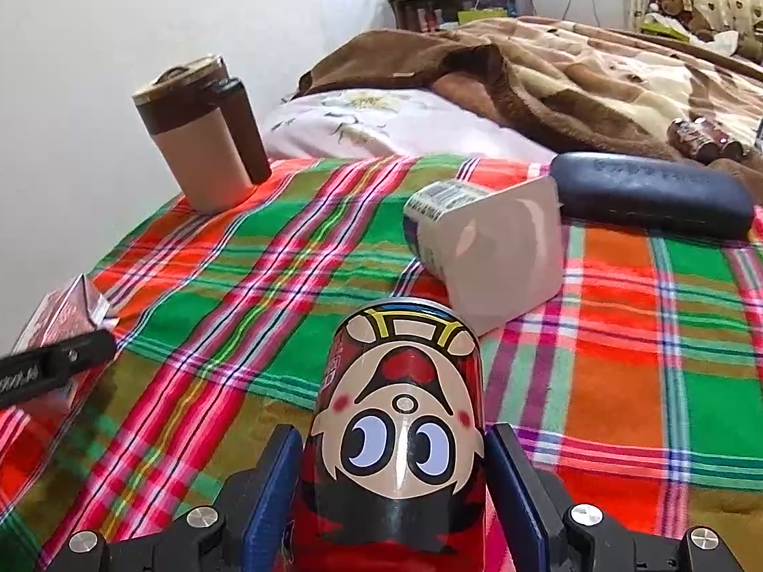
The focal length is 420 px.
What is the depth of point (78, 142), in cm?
79.7
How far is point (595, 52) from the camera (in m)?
0.70
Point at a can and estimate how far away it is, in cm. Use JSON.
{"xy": [398, 451], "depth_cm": 9.1}
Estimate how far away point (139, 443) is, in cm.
17.5
